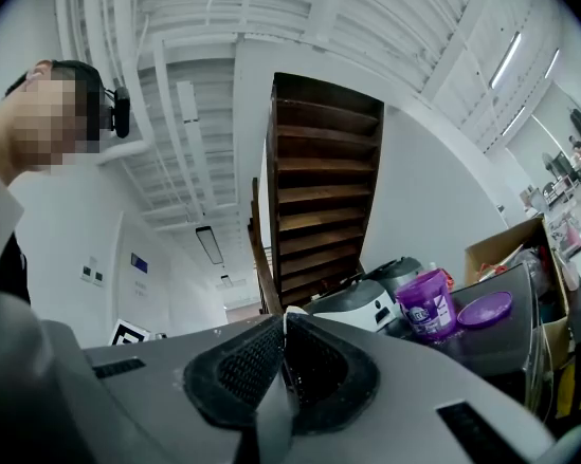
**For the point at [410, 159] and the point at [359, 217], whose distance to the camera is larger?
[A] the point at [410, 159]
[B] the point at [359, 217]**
[B] the point at [359, 217]

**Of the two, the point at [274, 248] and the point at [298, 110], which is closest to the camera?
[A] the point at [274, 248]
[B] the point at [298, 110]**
[B] the point at [298, 110]

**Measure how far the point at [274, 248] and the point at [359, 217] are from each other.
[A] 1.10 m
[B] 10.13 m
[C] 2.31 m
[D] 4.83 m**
[A] 1.10 m

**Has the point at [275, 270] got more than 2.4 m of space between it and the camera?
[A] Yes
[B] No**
[B] No

